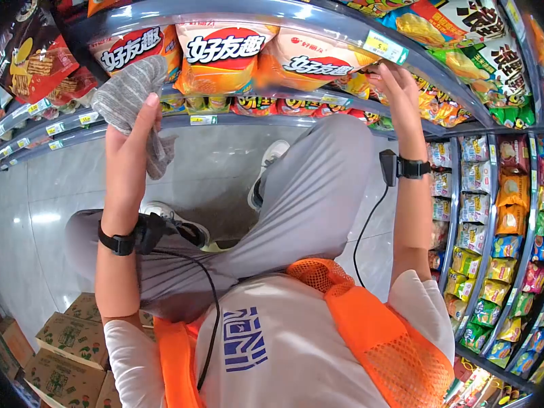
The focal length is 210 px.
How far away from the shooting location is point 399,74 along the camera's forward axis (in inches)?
11.19

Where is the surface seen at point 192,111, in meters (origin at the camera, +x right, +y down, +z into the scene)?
(-0.262, -0.303, 0.605)

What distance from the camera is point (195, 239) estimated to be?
650mm

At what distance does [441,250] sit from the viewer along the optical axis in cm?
92.1

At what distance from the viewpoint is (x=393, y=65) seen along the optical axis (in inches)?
10.88

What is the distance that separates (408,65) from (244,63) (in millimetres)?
289

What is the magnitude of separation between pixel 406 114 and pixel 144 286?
0.58m

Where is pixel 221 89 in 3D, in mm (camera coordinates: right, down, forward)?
(-92, -205, 328)

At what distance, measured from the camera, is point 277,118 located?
0.75 metres

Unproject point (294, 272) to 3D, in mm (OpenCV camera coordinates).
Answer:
(48, 150, 441)

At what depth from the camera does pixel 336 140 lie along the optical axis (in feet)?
1.09

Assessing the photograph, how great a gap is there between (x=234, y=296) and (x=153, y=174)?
0.24m

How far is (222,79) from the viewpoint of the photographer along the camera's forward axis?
292mm

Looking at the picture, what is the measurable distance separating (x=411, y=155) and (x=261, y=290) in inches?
14.64

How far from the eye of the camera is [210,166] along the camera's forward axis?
0.75 meters

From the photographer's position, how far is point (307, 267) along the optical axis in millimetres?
422

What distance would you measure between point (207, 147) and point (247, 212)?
0.29 meters
